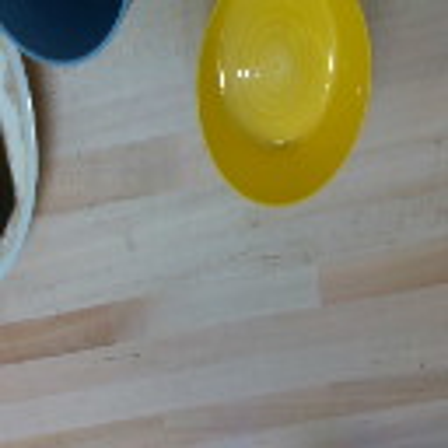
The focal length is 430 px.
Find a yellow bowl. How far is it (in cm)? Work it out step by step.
Position in the image: (285, 85)
Endpoints: (201, 103), (365, 103)
Size in pixels = 365 - 201 = 164 px
Physical size ≈ 11.3 cm
Depth = focal length * physical size / size in pixels = 430 * 11.3 / 164 = 29.6 cm
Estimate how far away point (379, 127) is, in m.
0.33
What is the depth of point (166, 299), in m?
0.38
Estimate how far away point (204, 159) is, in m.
0.34
